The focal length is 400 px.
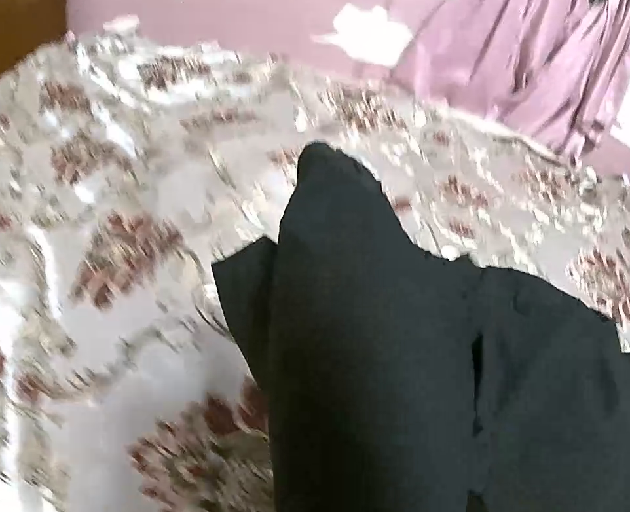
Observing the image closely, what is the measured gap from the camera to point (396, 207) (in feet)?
1.685

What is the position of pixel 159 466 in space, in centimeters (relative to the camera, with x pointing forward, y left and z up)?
(22.4, 10.7, -12.8)

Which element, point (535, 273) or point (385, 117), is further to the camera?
point (385, 117)

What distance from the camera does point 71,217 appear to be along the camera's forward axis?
48.8 centimetres

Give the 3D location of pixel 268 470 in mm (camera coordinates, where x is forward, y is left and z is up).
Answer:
(220, 32, -127)

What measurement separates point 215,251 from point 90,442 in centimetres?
19.3

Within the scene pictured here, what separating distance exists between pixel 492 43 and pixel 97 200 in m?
0.995

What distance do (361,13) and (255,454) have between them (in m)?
1.123

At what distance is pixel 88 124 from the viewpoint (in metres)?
0.663

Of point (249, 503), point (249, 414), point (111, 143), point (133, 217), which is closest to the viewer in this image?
point (249, 503)

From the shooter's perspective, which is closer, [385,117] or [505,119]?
[385,117]

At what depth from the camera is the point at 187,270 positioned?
0.333 meters

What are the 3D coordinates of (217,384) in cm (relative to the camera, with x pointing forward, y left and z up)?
(26.5, 7.0, -8.5)

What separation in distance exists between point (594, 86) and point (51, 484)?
137.5 cm

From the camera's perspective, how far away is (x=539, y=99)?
995 mm

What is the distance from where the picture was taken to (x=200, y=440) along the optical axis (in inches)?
9.32

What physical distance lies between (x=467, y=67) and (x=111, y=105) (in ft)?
2.920

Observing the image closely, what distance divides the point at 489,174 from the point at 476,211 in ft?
0.913

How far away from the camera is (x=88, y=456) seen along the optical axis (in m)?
0.221

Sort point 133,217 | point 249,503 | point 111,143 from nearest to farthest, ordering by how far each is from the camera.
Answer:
1. point 249,503
2. point 133,217
3. point 111,143

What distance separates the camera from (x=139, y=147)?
61.7cm

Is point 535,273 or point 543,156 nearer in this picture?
point 535,273

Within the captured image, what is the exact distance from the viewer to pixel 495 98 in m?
1.046
